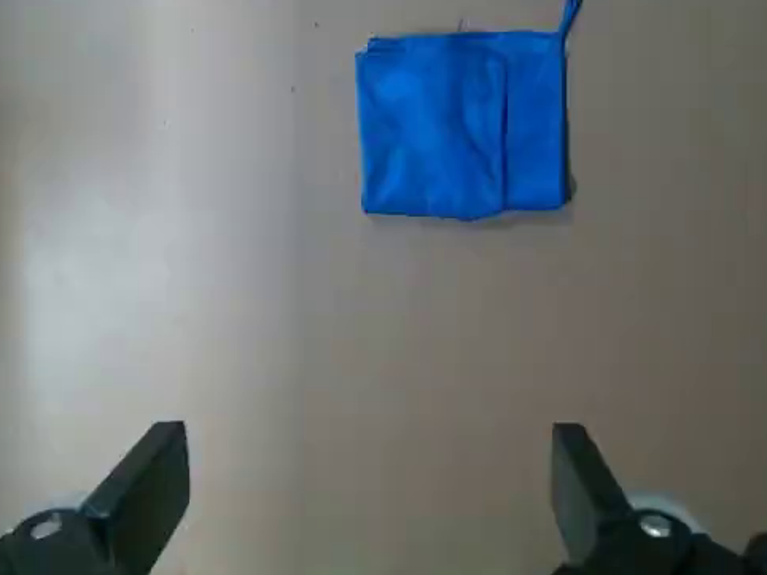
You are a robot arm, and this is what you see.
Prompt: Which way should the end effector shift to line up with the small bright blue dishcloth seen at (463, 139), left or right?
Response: Looks like right.

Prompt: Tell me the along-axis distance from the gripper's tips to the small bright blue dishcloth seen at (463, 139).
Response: 0.362 meters forward.

